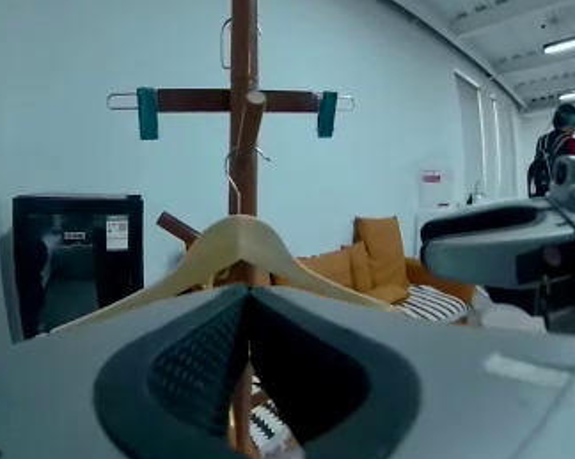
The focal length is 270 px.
How far away from the viewer does the point at (350, 279) sit? around 1.65 meters
Which sits closer to the camera, the point at (378, 192) or the point at (36, 215), in this frame? the point at (36, 215)
What's the z-distance of the point at (50, 16) from the camera? around 0.64 meters
how far away is the point at (50, 16) from the point at (419, 241) around 2.99 meters
Of the point at (460, 151) and the point at (421, 64), which lies nearer to the camera? the point at (421, 64)
What's the distance to the point at (419, 241) from the camera position? around 2.37 meters
